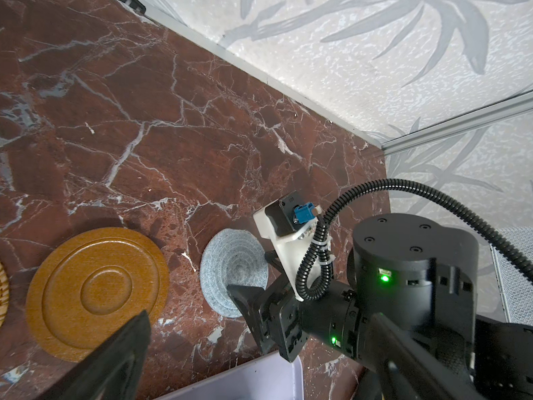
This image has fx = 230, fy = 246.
How far forward is the glossy amber-brown saucer-shaped coaster at x=103, y=277, measured from the fingertips along where the gripper points? -> Around 0.101 metres
Say whether the arm needs to shift left or right to align with the glossy amber-brown saucer-shaped coaster at x=103, y=277. -> Left
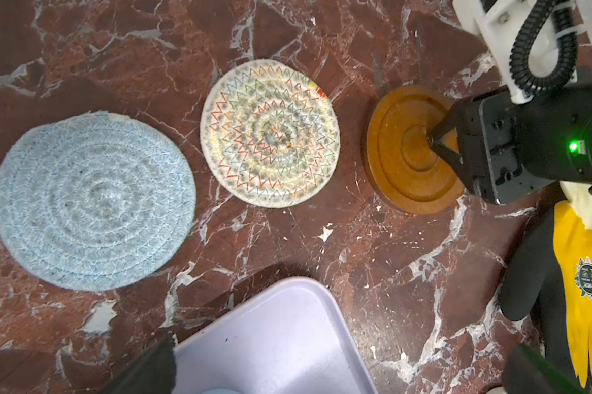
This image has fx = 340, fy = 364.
How far forward is the glossy amber-brown saucer-shaped coaster at x=413, y=177, measured from the fingertips along where the gripper points? -> Around 0.202 metres
Say whether the arm needs to shift left or right to align with the glossy amber-brown saucer-shaped coaster at x=413, y=177. -> Right
